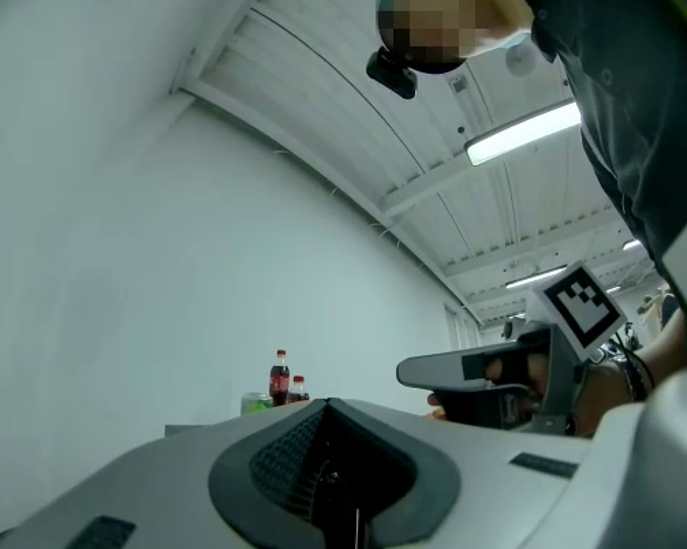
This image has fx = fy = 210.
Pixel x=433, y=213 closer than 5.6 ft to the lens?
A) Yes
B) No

B)

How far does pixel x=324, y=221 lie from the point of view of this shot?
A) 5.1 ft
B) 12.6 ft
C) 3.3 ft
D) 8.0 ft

A)

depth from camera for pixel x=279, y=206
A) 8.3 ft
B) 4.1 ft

B)

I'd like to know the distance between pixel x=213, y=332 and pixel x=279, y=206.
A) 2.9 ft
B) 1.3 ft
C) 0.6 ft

A)

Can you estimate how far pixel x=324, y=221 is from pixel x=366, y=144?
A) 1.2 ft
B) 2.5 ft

B)

